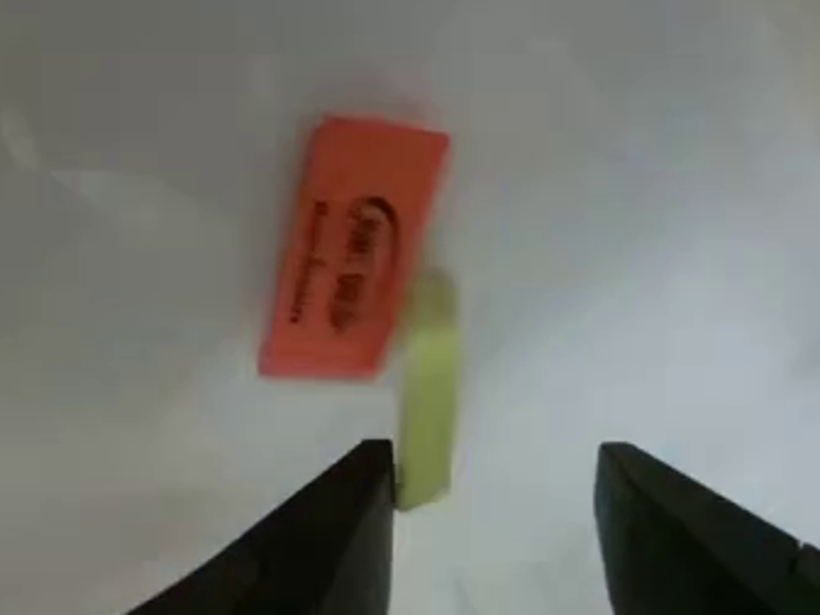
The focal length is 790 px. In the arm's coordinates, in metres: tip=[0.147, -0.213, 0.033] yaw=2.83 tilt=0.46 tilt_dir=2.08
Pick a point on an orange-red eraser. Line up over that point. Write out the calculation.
Orange-red eraser: pixel (355, 247)
Spot straight below the gripper: (417, 320)
Error right in the picture ≈ -0.010 m
Error up in the picture ≈ 0.018 m
Picture right, in the arm's axes = (cos(yaw), sin(yaw)) = (cos(2.83), sin(2.83)) = (-0.952, 0.307)
Picture up, in the arm's axes = (-sin(yaw), cos(yaw)) = (-0.307, -0.952)
Move = error right × picture right + error up × picture up = -0.010 × (-0.952, 0.307) + 0.018 × (-0.307, -0.952) = (0.004, -0.020) m
New position = tip + move = (0.147, -0.213) + (0.004, -0.020) = (0.151, -0.233) m
Distance to move = √(0.004² + (-0.020)²) = 0.02040 m
Already lined up (within 0.02 m)? 0.02040 ≥ 0.02, so no
